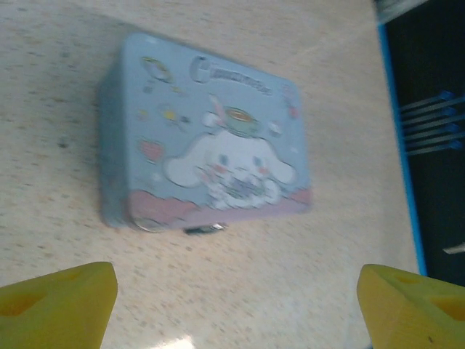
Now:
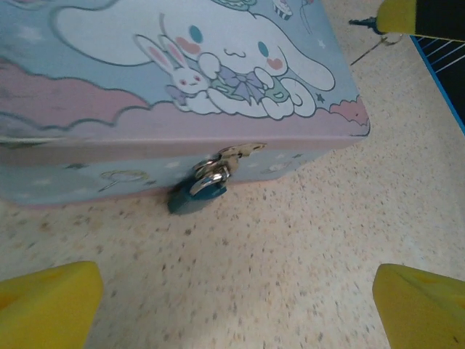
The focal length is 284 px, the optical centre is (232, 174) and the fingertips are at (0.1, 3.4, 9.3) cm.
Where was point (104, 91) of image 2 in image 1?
[181, 202]
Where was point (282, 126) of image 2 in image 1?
[258, 212]
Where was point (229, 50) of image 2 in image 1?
[239, 167]
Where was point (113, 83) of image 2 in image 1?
[185, 197]
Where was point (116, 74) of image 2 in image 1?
[186, 192]
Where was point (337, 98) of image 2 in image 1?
[294, 188]
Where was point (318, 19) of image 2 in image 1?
[298, 131]
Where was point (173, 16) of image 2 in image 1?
[212, 151]
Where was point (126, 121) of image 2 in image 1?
[189, 217]
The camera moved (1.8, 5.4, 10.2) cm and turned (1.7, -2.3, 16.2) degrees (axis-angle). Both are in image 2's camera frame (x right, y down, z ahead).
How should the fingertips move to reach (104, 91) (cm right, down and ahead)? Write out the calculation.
In image 1: (181, 202)
Lens distortion: small
Corrected for the turn = (181, 202) rotated by (-1.7, 2.3, -16.2) degrees = (203, 222)
Disparity in y = 222 − 91 = 131 px
Pixels from centre = 222 − 174 = 48 px
Depth = (focal length × move down − pixels from centre × move ahead) / disparity = (284 × 5.4 − 48 × 10.2) / 131 = (1533.6 − 489.6) / 131 = 1044 / 131 = 8.0 cm
Right of the camera = (x − centre x) × depth / focal length = (104 − 232) × 8.0 / 284 = -3.6 cm
Down from the camera = (y − centre y) × depth / focal length = (91 − 174) × 8.0 / 284 = -2.3 cm
Offset = (right, down, depth) − fingertips = (-3.6, -2.3, 8.0) − (0.1, 3.4, 9.3) = (-3.7, -5.7, -1.3) cm
Between the fingers? no
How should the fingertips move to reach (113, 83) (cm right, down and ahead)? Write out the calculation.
In image 1: (185, 197)
Lens distortion: small
Corrected for the turn = (185, 197) rotated by (-1.7, 2.3, -16.2) degrees = (206, 216)
Disparity in y = 216 − 83 = 133 px
Pixels from centre = 216 − 174 = 42 px
Depth = (focal length × move down − pixels from centre × move ahead) / disparity = (284 × 5.4 − 42 × 10.2) / 133 = (1533.6 − 428.4) / 133 = 1105.2 / 133 = 8.3 cm
Right of the camera = (x − centre x) × depth / focal length = (113 − 232) × 8.3 / 284 = -3.5 cm
Down from the camera = (y − centre y) × depth / focal length = (83 − 174) × 8.3 / 284 = -2.7 cm
Offset = (right, down, depth) − fingertips = (-3.5, -2.7, 8.3) − (0.1, 3.4, 9.3) = (-3.6, -6.1, -1.0) cm
Between the fingers? no
